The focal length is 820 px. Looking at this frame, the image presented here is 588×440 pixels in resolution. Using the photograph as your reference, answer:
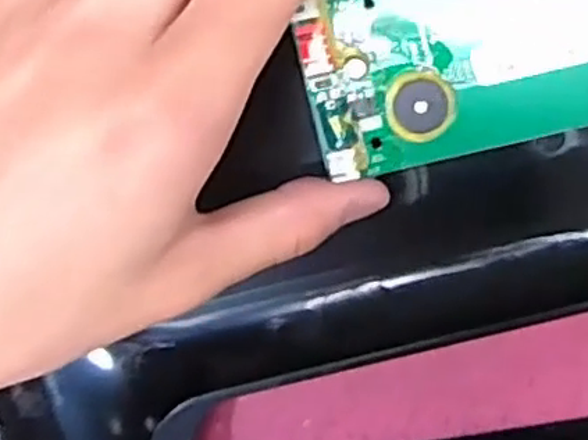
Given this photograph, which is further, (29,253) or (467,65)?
(467,65)

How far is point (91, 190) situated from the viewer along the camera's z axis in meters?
0.17

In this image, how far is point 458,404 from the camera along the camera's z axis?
245 mm

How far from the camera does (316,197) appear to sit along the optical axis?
214mm

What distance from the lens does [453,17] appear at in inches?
8.23

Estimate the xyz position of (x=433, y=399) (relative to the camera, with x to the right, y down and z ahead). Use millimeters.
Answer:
(42, 53, 246)

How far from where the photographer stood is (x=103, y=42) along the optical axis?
168 mm

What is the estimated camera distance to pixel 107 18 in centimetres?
16.9

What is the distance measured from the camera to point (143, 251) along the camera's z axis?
18.3 centimetres

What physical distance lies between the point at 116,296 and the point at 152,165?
3.3cm

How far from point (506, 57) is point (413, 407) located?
4.20 inches

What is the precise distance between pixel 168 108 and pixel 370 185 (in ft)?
0.22

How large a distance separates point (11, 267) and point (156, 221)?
2.8cm

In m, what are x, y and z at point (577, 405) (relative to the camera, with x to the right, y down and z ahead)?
(0.084, 0.055, 0.238)

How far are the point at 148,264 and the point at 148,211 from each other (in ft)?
0.05

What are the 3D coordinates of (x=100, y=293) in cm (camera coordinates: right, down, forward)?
(-4.0, 1.5, 18.4)

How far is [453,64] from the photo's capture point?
0.21 meters

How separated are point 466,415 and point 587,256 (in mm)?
60

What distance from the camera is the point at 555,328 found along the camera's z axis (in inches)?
9.32

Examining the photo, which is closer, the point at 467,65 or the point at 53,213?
the point at 53,213
